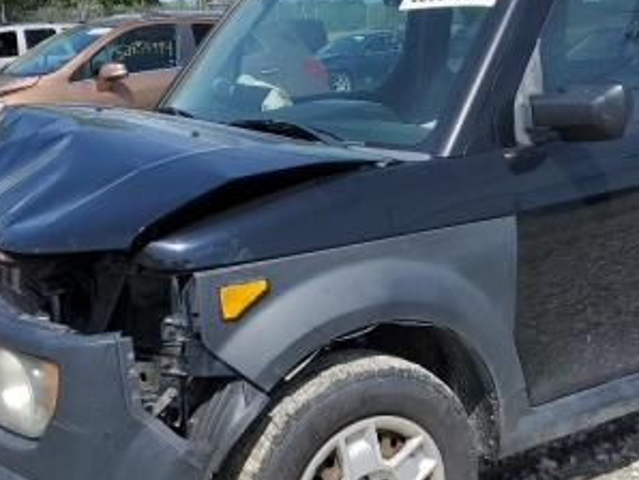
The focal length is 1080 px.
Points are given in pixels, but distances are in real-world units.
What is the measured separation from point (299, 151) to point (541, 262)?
2.77ft

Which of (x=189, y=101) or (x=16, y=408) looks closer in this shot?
(x=16, y=408)

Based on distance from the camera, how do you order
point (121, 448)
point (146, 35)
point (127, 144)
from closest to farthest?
point (121, 448) → point (127, 144) → point (146, 35)

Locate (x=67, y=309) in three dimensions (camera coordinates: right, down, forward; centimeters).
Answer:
(-69, 19, 304)

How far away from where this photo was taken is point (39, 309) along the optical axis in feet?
10.1

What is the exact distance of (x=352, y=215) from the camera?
9.67ft

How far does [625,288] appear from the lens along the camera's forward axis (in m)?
3.58

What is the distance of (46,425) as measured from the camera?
278 cm

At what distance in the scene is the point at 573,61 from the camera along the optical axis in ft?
11.5

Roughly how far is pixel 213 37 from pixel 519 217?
70.2 inches

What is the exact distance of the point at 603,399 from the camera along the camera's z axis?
11.8ft

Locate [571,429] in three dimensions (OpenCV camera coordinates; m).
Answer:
(0.83, 0.63, 3.51)

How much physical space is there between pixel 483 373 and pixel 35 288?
133 centimetres

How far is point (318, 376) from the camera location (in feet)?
9.70

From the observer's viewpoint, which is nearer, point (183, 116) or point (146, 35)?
point (183, 116)

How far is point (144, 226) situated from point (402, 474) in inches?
41.1

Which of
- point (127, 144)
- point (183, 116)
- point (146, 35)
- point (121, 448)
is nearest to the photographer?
point (121, 448)

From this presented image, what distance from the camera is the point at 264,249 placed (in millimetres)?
2795

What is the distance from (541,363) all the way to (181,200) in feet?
4.37

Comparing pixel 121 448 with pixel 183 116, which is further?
pixel 183 116

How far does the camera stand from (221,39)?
4.41 meters

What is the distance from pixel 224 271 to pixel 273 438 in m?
0.47

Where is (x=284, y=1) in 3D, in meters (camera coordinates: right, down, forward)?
(-0.13, -0.92, 4.28)
